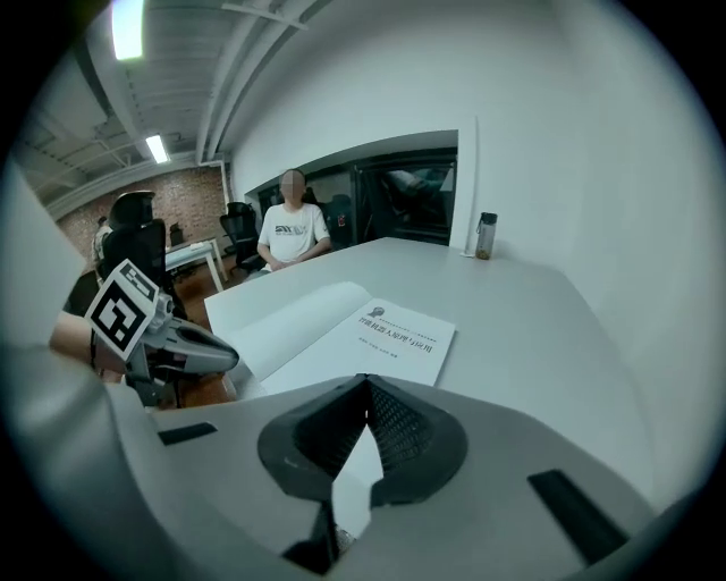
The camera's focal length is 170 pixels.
Input: Range to the surface at (256, 159)? Reply in plain English.
Output: Approximately 1.79 m.
Input: From where this photo was taken, how far away is the book at (374, 335)? Reply in plain English.
Output: Around 0.27 m.
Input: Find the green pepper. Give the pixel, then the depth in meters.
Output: There isn't a green pepper in this view.
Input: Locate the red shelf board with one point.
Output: I don't see the red shelf board anywhere in the frame.
Input: Need depth of the surface at (412, 352) from the camera. Reply in plain English.
Output: 0.23 m.
